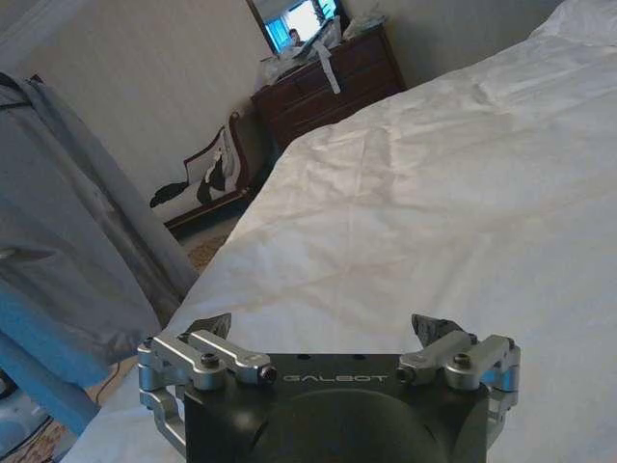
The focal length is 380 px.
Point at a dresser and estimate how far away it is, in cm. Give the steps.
Location: (301, 103)
Endpoints: (262, 121), (393, 56)
Span in pixels = sqrt((393 - 262)**2 + (121 - 56)**2) = 146 px
True span ~ 117.4 cm
Distance = focal length * true span / span in pixels = 380 * 117.4 / 146 = 305.6 cm
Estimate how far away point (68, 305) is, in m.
0.759
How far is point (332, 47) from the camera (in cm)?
288.8
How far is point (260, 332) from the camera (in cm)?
58.4
